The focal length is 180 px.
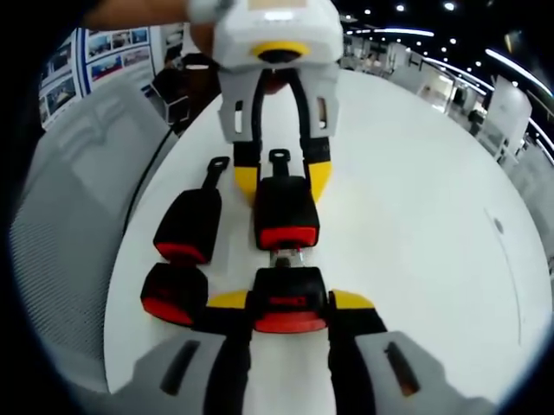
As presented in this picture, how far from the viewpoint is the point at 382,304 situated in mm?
121

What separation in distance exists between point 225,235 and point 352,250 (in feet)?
0.385

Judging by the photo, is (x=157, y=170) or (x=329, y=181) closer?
(x=329, y=181)

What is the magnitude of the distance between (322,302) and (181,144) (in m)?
0.326

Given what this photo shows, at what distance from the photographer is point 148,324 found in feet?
0.339

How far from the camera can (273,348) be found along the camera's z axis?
104 millimetres

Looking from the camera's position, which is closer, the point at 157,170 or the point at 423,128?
the point at 157,170

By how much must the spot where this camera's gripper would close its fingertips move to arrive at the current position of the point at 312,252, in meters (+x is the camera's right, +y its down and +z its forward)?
(0.021, -0.026, 0.028)

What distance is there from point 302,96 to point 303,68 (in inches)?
0.96

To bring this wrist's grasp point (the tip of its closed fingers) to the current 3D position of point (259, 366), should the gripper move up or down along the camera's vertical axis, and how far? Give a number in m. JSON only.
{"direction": "down", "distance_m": 0.048}

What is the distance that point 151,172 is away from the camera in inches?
9.23

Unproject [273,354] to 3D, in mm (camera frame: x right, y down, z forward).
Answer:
(-7, 102, 100)

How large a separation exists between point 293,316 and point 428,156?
1.259 feet

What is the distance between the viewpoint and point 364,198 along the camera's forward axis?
0.194 m

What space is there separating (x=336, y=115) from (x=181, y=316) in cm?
19.0

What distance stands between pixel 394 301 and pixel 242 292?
0.405ft

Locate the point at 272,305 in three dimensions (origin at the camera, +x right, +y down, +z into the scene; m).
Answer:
(-0.007, 0.058, 0.103)

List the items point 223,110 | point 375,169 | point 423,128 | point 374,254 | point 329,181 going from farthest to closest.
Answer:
1. point 423,128
2. point 375,169
3. point 329,181
4. point 374,254
5. point 223,110

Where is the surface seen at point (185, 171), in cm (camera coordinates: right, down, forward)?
(-13.7, -5.6, 22.7)

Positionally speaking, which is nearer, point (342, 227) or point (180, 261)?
point (180, 261)

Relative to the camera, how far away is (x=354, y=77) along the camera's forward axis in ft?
2.760

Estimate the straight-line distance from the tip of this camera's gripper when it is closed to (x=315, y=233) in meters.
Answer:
0.051

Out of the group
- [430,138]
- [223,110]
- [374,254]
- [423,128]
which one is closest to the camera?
[223,110]

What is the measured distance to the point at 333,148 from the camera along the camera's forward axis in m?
0.258

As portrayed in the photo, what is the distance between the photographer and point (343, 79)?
0.709 metres

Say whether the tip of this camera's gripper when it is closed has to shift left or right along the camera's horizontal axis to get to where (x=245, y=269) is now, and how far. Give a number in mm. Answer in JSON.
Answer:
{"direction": "left", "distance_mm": 35}

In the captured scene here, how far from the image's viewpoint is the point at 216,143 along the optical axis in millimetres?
271
